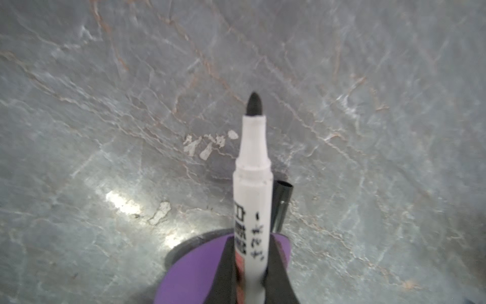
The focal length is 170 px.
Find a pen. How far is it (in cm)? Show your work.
Location: (252, 175)
Edge pixels: (233, 198), (271, 198)
Apparent size = 271 - 233 = 38 px
Real size ~ 1.3 cm
Depth = focal length * real size / apparent size = 170 * 1.3 / 38 = 5.8 cm
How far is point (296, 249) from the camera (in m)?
0.15
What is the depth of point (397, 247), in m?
0.18
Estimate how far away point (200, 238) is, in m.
0.12
